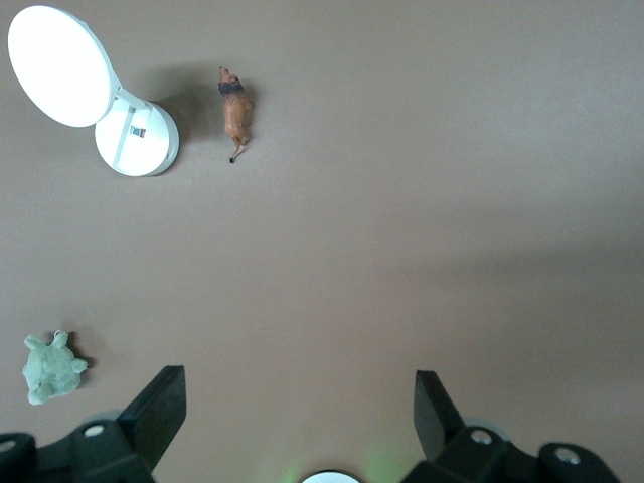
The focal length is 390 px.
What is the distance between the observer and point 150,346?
2.255ft

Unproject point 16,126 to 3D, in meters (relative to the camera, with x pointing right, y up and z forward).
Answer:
(-0.503, 0.195, 0.630)

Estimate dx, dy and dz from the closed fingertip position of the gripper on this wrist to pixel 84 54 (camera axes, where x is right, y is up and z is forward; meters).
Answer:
(-0.235, 0.256, 0.229)

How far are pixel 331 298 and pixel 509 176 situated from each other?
1.123ft

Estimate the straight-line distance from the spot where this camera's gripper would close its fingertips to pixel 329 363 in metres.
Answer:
0.530

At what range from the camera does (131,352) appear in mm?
691

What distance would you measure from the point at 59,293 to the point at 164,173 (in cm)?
29.0

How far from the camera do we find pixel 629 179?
23.44 inches

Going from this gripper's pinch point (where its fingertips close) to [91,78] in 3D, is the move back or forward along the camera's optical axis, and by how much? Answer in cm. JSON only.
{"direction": "forward", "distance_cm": 24.1}

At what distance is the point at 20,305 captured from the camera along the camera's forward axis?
685 millimetres

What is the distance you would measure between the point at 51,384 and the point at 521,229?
0.822 metres

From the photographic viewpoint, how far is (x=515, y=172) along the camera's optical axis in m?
0.602

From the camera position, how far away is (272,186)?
0.626 metres

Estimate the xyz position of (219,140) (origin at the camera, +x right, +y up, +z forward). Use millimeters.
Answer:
(-167, 168, 618)

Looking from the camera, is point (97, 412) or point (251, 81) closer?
point (251, 81)

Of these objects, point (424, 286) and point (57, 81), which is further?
point (424, 286)

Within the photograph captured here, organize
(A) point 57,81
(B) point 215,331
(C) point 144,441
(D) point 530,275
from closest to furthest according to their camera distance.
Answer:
(C) point 144,441
(A) point 57,81
(D) point 530,275
(B) point 215,331

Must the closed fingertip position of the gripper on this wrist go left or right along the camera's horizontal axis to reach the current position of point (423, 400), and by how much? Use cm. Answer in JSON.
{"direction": "right", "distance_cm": 4.5}

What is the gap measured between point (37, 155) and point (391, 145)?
0.578 metres

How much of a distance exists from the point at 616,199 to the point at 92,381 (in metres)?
0.941

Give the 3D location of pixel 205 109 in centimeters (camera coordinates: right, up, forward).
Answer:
(-18.8, 21.5, 61.1)

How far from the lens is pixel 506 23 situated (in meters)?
0.566

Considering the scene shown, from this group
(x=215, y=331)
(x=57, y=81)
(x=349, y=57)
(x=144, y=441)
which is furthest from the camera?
(x=215, y=331)

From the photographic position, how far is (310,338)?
669 mm

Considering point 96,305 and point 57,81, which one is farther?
point 96,305

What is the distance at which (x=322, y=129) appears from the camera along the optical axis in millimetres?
607

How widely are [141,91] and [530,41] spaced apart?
597mm
